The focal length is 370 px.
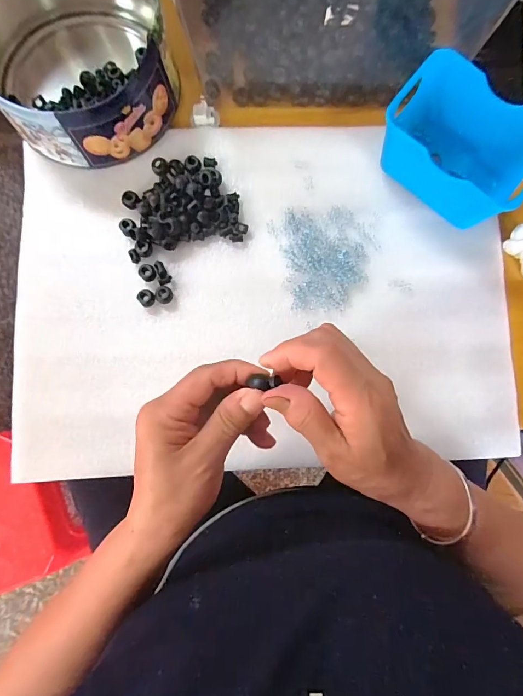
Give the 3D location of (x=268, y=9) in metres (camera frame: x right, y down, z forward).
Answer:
(0.009, -0.364, 0.434)

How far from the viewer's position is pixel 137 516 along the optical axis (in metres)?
0.220

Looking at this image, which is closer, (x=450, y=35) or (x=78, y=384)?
(x=78, y=384)

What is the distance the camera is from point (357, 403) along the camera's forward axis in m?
0.202

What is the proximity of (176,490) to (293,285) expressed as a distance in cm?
25.5

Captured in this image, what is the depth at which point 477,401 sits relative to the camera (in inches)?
15.07

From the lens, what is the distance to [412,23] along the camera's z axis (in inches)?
17.10

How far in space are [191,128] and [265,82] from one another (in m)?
0.095

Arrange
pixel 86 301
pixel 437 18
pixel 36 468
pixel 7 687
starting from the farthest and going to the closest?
pixel 437 18 > pixel 86 301 > pixel 36 468 > pixel 7 687

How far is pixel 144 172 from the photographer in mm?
421

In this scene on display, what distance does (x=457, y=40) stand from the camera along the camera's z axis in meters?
0.449

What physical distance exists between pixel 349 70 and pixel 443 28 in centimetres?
13.3

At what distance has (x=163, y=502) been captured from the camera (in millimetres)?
211

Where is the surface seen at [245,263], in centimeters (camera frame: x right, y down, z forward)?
(-1.6, -9.0, 40.9)

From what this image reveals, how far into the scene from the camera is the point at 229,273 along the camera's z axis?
0.408m

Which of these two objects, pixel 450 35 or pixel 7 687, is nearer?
pixel 7 687

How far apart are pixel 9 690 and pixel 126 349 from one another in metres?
0.286

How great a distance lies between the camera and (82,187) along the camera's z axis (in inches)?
16.46

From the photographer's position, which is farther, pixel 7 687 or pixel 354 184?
pixel 354 184

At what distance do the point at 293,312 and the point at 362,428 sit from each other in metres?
0.209

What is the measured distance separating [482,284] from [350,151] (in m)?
0.204

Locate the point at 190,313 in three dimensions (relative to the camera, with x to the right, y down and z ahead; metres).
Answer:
(-0.075, -0.035, 0.402)

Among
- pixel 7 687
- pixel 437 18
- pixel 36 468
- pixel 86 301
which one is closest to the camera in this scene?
pixel 7 687
